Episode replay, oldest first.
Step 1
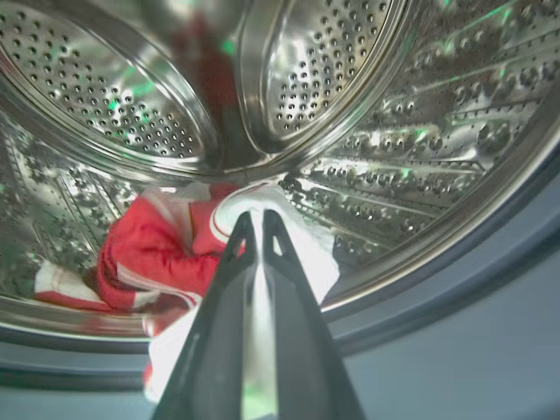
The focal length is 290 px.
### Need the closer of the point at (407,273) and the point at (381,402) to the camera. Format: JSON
{"estimate": "point at (381,402)"}

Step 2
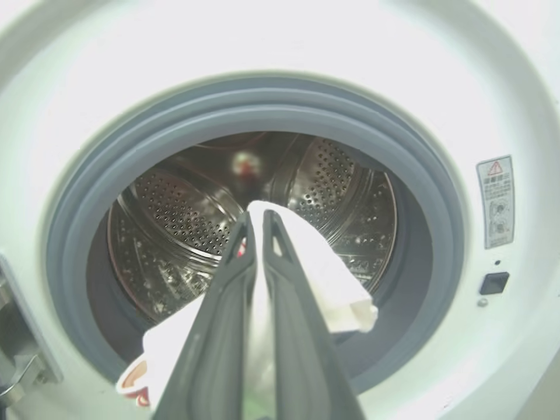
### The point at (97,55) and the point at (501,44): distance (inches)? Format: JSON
{"estimate_in": 9.2}

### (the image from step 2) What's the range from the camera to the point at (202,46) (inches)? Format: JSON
{"estimate_in": 6.2}

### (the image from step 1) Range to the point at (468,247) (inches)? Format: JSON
{"estimate_in": 6.4}

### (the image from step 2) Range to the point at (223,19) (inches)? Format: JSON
{"estimate_in": 6.0}

